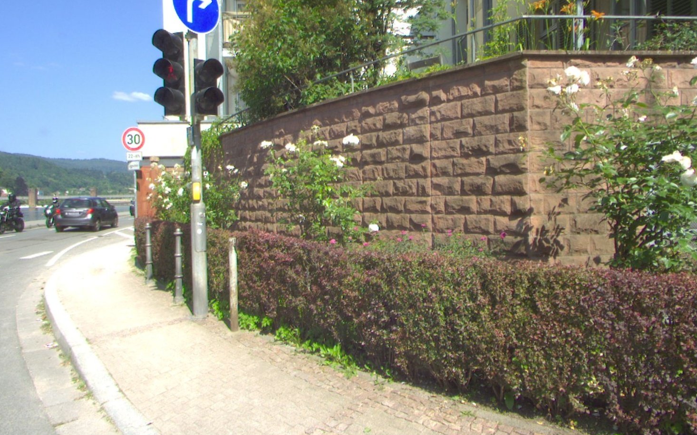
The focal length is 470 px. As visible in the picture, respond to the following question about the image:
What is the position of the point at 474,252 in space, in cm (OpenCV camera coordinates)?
(105, 28, 397)

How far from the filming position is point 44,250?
42.5 feet

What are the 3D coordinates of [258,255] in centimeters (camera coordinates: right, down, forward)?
(-87, 35, 449)

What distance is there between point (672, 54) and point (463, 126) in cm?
188

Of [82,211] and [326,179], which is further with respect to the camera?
[82,211]

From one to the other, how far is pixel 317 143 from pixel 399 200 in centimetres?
163

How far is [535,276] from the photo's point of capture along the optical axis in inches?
165

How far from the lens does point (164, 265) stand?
6794mm

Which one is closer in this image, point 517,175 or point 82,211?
point 517,175

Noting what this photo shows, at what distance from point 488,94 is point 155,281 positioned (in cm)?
541

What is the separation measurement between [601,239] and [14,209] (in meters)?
23.6

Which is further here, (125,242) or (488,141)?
(125,242)

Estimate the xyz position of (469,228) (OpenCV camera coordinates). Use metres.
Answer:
(1.17, 0.10, 4.57)

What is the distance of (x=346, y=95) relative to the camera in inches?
222

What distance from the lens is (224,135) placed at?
8633 mm

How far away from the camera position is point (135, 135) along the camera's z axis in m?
11.6

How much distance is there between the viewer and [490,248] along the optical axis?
4.28 m

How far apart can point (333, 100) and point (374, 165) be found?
1050 millimetres

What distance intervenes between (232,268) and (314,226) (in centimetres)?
105

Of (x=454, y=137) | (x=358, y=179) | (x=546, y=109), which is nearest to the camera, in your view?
(x=546, y=109)

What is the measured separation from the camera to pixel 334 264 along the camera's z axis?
12.3 feet

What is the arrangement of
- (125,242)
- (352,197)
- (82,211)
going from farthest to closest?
(82,211), (125,242), (352,197)

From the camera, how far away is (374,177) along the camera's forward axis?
5.44 metres
